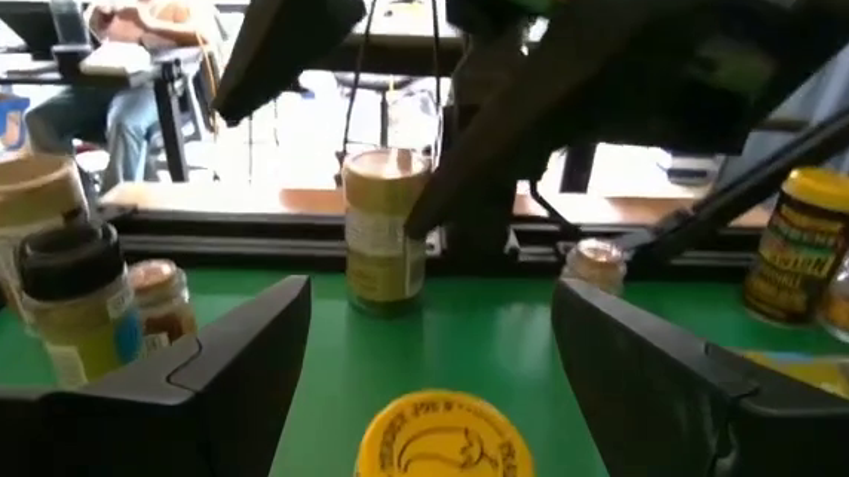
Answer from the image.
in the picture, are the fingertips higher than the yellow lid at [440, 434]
yes
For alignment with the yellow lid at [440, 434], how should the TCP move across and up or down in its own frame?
right: 0.004 m; down: 0.052 m
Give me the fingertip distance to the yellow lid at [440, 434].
approximately 0.053 m
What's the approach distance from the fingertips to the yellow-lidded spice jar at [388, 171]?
approximately 0.201 m
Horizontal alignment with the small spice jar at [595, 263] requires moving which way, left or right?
right
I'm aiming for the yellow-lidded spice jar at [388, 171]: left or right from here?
left
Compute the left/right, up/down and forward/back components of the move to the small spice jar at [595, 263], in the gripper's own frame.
right: 0.125 m; down: 0.084 m; forward: 0.191 m
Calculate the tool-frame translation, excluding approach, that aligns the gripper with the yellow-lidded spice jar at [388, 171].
left: 0.012 m; down: 0.024 m
